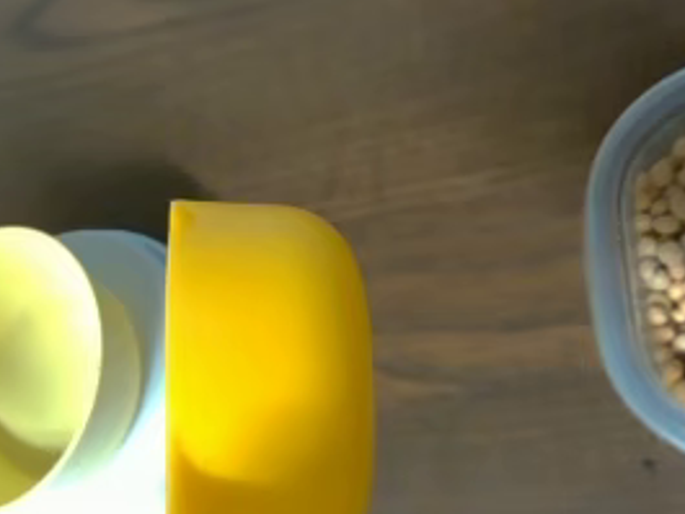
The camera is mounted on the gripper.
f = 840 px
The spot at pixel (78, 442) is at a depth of 29.1 centimeters.
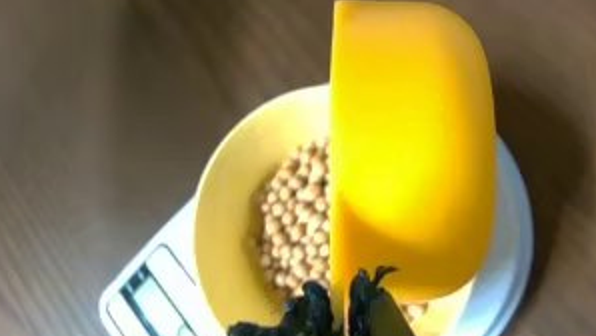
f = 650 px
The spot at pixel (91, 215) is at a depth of 39.6 centimeters.
